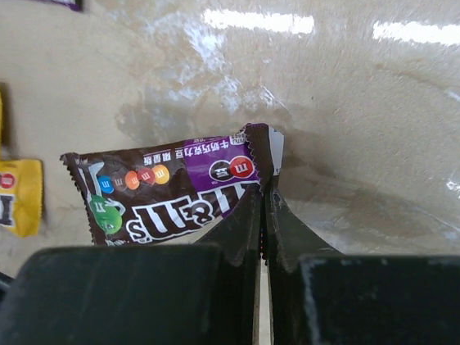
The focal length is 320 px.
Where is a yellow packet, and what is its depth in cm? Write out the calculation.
Location: (20, 179)
Edge pixels: (20, 160), (20, 236)
Size in pixels = 236 - 160 = 76 px
True size ≈ 6.2 cm
Depth = focal length × true size / size in pixels = 320 × 6.2 / 76 = 26.1 cm
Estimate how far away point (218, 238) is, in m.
0.085
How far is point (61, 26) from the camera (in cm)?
22.0
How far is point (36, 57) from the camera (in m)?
0.237
